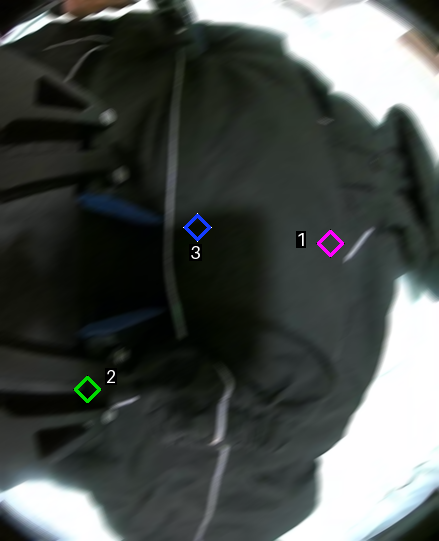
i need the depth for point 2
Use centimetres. Its depth is about 6.1cm.
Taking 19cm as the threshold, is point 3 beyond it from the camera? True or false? false
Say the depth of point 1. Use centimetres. 13.4cm from the camera.
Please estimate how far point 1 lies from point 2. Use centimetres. Just about 16.8cm.
